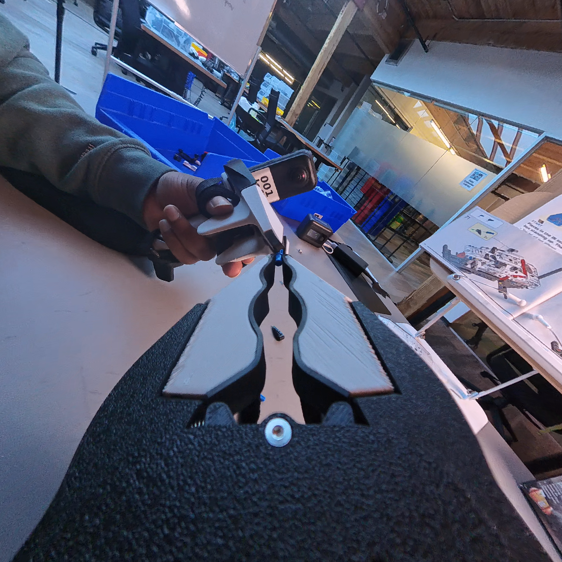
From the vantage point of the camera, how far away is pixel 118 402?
0.061 metres

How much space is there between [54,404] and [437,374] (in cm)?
55.0

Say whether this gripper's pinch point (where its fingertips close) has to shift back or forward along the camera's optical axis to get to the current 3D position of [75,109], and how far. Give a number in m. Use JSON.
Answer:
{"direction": "forward", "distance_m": 0.103}

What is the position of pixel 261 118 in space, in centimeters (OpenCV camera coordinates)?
(-21.6, -181.0, 261.9)

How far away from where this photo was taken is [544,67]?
9.900 ft

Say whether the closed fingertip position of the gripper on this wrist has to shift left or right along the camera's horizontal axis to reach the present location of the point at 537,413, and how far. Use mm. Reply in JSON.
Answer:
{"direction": "right", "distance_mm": 1681}

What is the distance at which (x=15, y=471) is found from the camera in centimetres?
12.4

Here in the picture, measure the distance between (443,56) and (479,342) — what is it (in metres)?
4.786

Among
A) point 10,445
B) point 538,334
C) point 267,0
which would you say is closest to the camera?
point 10,445

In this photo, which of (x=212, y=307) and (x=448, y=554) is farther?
(x=212, y=307)

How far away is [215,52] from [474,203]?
366.0 cm

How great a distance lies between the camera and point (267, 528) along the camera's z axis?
39 millimetres

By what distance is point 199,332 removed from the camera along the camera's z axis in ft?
0.268

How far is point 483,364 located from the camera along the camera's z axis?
297.5cm

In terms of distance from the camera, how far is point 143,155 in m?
0.252

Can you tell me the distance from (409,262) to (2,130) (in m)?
4.457

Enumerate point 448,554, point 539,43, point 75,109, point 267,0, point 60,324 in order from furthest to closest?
point 539,43, point 267,0, point 75,109, point 60,324, point 448,554

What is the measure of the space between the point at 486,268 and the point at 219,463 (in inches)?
20.32

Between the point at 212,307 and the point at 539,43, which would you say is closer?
the point at 212,307

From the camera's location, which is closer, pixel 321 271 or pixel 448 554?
pixel 448 554

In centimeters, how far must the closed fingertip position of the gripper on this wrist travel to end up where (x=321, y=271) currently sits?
39.5

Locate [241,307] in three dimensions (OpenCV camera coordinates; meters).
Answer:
(-0.015, 0.010, 0.093)

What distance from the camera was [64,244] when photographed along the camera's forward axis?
0.234m

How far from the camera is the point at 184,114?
0.520 metres

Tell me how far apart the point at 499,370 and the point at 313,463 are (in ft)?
7.986

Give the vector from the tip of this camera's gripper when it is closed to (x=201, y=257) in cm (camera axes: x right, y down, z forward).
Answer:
(-7.7, -0.8, 7.7)

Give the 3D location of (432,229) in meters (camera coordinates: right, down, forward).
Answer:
(2.725, -0.921, 4.249)
